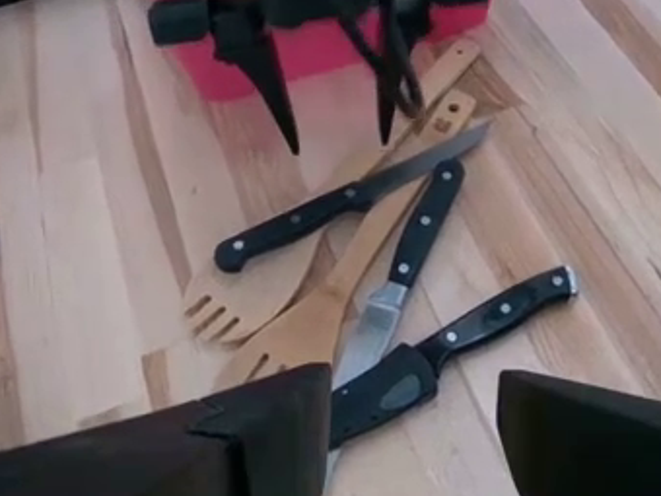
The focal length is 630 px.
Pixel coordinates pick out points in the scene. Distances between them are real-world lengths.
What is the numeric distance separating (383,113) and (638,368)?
211mm

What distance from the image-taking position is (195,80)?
1.551 feet

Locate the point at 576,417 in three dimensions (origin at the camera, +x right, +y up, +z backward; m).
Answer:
(0.034, -0.023, -0.084)

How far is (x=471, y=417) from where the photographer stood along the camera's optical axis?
346mm

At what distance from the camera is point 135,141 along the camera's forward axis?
0.484m

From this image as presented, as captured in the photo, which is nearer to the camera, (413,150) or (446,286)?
(446,286)

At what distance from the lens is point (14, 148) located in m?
0.495

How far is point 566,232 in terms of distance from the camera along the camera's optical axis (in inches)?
15.77

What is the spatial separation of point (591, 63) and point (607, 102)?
4.0cm

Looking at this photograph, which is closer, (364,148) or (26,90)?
(364,148)

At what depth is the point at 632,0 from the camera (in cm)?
50.5

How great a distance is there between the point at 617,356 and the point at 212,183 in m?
0.289

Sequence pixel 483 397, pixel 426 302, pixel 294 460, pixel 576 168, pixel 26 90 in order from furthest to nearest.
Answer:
pixel 26 90 > pixel 576 168 > pixel 426 302 > pixel 483 397 > pixel 294 460

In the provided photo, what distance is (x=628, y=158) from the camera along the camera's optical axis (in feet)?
1.396

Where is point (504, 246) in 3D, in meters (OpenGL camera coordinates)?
(0.112, 0.001, -0.401)

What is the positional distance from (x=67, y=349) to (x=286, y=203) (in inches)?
6.63

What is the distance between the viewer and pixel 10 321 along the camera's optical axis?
16.31 inches

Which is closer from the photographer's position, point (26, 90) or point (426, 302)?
point (426, 302)

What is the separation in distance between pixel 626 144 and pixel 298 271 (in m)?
0.243

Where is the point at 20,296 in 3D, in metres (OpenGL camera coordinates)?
(-0.203, -0.033, -0.423)

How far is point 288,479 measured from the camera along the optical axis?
7.9 cm

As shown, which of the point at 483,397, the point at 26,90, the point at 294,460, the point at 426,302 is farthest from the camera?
the point at 26,90

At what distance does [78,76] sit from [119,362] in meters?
0.260
